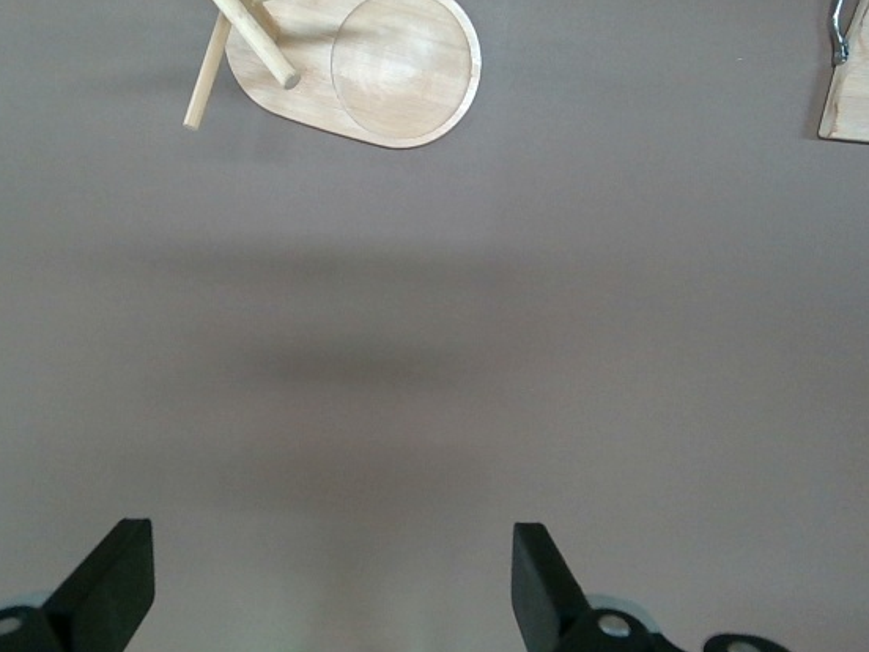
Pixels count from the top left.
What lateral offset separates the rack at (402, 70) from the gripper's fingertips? 3.2 centimeters right
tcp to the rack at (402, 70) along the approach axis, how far 36.3 centimeters
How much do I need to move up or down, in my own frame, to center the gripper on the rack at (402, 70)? 22.5 centimeters up
